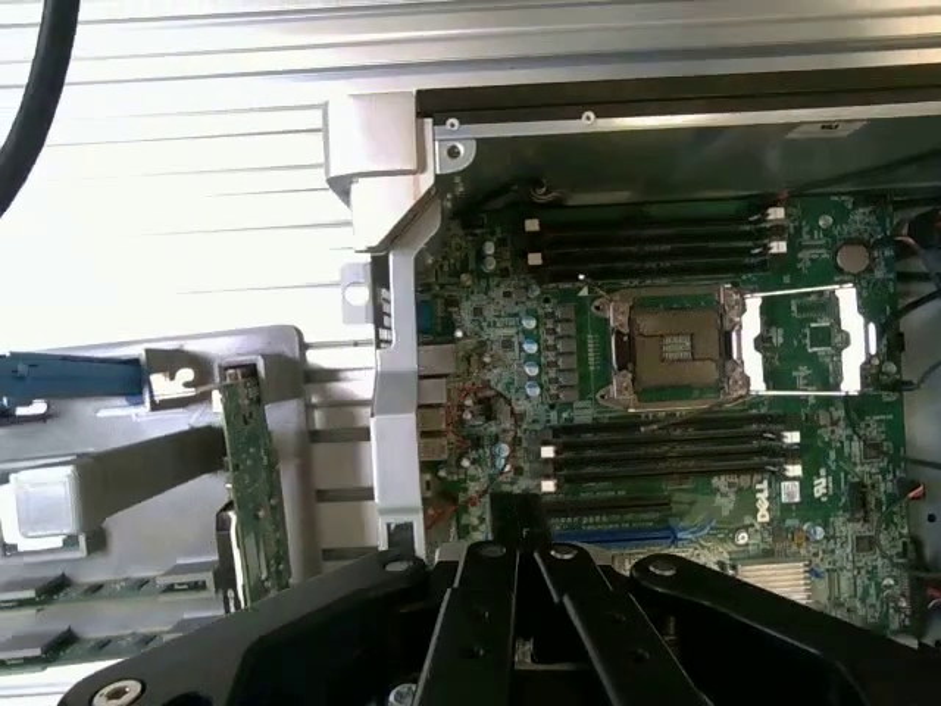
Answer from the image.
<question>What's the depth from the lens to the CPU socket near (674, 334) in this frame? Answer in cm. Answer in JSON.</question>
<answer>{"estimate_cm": 35.8}</answer>
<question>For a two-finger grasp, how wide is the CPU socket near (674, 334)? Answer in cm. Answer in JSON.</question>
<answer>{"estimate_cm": 7.7}</answer>
